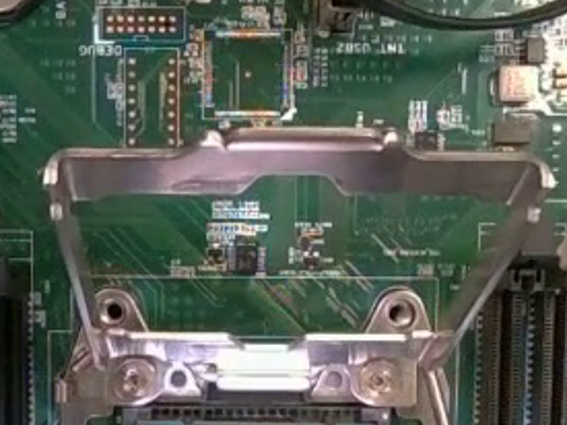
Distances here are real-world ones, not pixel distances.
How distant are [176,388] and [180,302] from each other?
1.7 cm

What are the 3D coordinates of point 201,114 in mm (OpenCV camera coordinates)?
(-16, -19, 161)

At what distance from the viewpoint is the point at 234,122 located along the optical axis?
0.530 ft

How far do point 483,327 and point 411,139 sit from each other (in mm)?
39

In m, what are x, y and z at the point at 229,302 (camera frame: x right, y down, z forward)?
(-0.011, 0.018, 0.159)

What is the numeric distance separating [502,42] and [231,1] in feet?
0.174

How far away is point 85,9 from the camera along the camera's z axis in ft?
0.523

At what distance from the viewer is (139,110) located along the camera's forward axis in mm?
159

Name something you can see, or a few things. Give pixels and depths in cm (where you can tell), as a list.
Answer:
- motherboard [25,114]: 15.7 cm
- retention bracket [297,184]

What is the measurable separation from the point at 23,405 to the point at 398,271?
7.8 centimetres

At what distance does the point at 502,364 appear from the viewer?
0.162 m

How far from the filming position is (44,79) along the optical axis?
15.8 centimetres

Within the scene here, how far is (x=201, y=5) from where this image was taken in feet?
0.531

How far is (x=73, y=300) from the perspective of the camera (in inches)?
6.13

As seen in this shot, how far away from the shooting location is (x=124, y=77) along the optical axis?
159 mm
